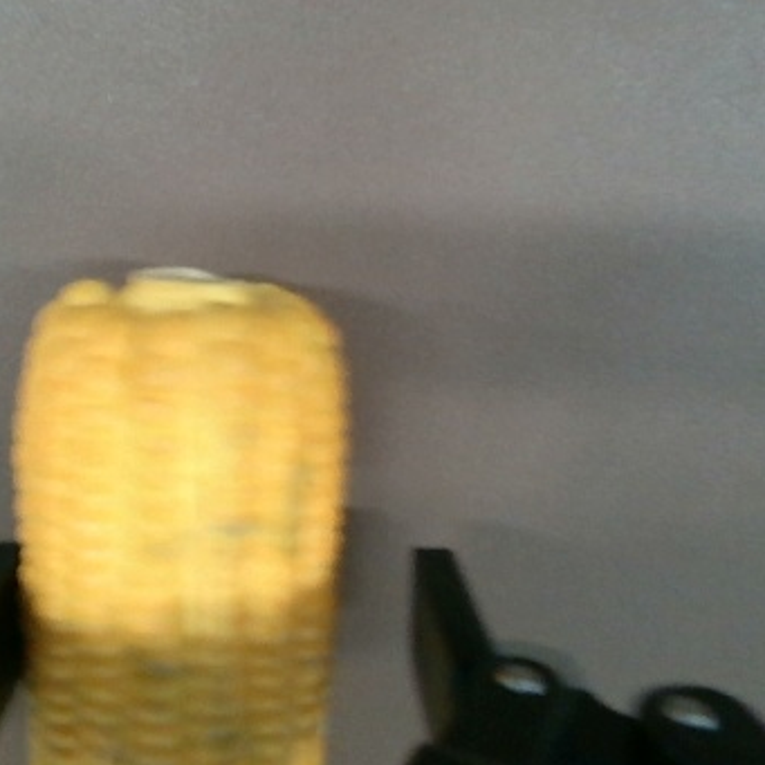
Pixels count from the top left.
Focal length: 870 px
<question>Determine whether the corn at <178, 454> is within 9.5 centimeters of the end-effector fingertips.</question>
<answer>Yes.</answer>
